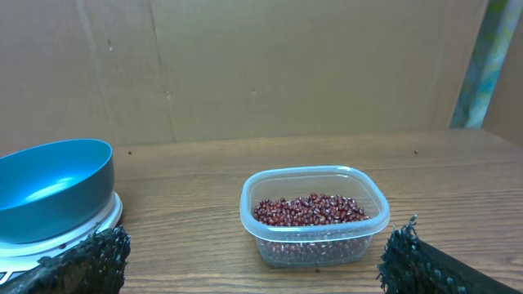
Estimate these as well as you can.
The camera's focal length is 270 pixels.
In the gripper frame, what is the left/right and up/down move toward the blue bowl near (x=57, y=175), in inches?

left 12.2 and down 5.4

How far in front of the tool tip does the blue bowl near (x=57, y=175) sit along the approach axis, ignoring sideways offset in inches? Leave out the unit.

10.7

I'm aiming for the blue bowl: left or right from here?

left

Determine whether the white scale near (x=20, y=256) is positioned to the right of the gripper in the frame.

No

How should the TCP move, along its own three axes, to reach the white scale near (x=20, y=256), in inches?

left 10.7, down 6.6 and forward 5.8

